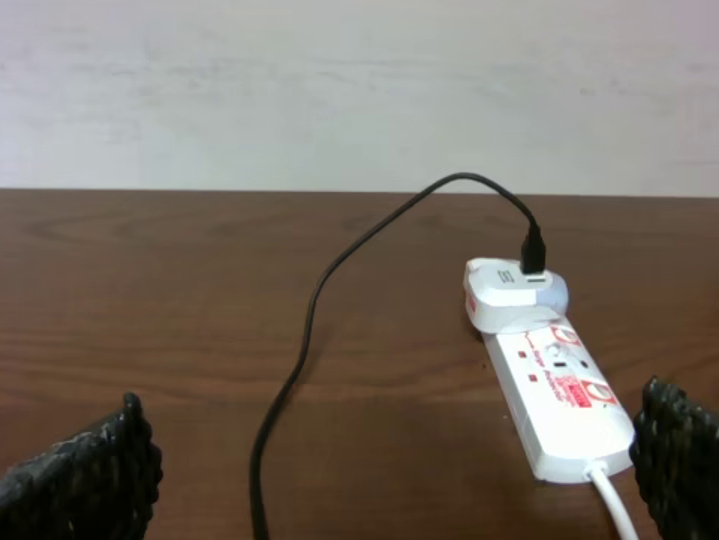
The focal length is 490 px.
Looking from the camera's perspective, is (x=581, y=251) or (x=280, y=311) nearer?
(x=280, y=311)

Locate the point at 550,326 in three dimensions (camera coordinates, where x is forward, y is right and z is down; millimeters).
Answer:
(342, 137, 40)

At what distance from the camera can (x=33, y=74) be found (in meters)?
0.547

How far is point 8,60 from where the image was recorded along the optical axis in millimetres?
540

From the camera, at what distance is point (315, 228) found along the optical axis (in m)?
0.532

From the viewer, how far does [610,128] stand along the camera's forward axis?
0.576m

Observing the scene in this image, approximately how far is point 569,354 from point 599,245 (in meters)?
0.235

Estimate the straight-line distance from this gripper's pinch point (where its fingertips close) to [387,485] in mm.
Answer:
194

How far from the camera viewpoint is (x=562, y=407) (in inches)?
11.11

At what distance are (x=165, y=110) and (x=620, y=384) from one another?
0.539 metres

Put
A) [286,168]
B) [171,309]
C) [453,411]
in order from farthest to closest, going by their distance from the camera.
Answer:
[286,168]
[171,309]
[453,411]

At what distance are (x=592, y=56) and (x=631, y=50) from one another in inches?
1.73

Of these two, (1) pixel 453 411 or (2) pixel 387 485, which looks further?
(1) pixel 453 411

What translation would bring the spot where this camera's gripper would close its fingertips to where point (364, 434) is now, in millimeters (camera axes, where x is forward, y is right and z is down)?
(205, -1, 67)

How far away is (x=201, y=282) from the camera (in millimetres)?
442

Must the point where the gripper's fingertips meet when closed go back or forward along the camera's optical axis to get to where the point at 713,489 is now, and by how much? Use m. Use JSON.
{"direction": "back", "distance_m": 0.030}

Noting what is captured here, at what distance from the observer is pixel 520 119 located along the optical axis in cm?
57.2

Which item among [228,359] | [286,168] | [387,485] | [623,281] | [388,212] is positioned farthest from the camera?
[286,168]

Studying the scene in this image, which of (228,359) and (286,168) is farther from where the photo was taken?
(286,168)

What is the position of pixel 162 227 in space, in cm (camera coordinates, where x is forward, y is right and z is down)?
(53.2, -21.1, -4.6)

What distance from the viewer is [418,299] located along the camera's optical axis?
0.422 m

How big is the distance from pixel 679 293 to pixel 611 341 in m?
0.117

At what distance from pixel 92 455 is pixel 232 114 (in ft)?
1.787

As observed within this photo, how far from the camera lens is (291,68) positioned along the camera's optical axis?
544 millimetres

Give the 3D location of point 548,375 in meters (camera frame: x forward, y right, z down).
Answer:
(0.305, 0.121, 0.068)

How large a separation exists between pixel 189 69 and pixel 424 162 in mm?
289

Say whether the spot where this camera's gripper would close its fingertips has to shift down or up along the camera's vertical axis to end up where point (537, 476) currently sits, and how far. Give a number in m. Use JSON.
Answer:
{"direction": "down", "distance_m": 0.082}
